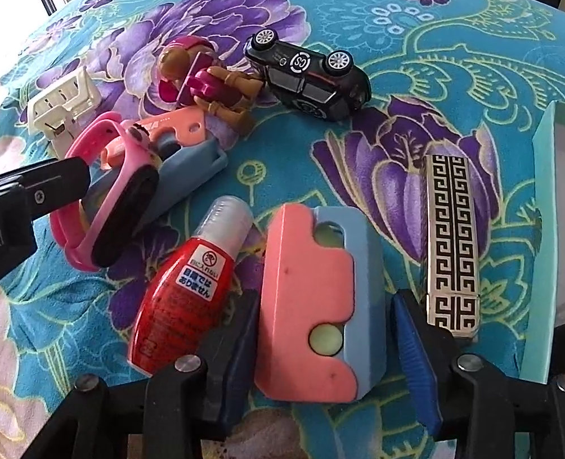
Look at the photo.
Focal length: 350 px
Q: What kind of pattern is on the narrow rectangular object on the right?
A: It has a dark, angular Greek-key style pattern on a pale background.
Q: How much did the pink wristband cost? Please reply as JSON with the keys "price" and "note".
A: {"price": null, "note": "The photo can't show what the pink wristband cost."}
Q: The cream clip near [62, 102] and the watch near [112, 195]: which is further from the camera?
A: Depth comparison of the cream clip near [62, 102] and the watch near [112, 195]: the farther is the cream clip.
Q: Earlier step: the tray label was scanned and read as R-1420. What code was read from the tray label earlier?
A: The tray label was read as R-1420.
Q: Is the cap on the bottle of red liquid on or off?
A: The clear cap is on the bottle.
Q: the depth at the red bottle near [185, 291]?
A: Relative to the camera, the red bottle near [185, 291] sits at a depth of 11.4 cm.
